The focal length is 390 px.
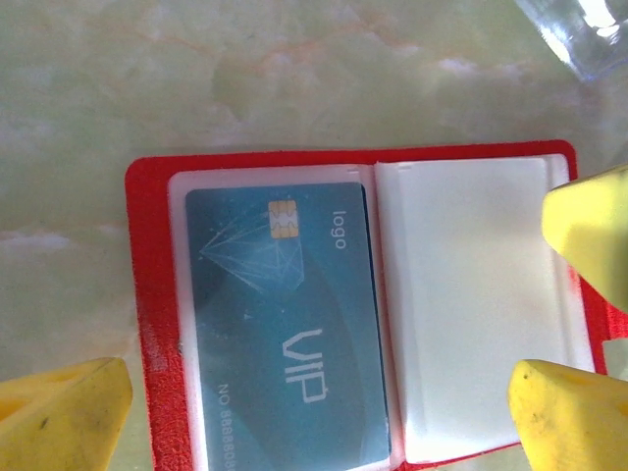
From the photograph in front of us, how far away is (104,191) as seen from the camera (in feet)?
0.372

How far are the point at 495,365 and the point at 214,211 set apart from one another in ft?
0.345

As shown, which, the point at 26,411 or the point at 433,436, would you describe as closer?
the point at 26,411

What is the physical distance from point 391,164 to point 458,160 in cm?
2.6

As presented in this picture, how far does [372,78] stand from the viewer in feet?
0.447

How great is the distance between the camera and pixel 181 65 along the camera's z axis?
12.2 cm

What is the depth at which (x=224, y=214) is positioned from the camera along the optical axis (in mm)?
111

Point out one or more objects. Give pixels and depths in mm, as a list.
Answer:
- card holder [147,294]: 108 mm
- glossy teal-blue card [286,325]: 111 mm

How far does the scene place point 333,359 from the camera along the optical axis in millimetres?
114

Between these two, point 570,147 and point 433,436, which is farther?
point 570,147

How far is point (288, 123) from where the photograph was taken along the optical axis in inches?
5.04

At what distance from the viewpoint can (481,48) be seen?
148mm

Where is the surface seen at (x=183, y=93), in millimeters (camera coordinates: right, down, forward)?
(-41, -45, 121)

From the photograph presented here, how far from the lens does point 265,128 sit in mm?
126

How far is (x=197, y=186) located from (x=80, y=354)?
0.058 metres

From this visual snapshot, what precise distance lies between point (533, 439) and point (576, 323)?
0.249ft

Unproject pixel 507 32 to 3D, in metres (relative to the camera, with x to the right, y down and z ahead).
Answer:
(0.077, -0.080, 0.151)

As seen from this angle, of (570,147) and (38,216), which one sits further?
(570,147)
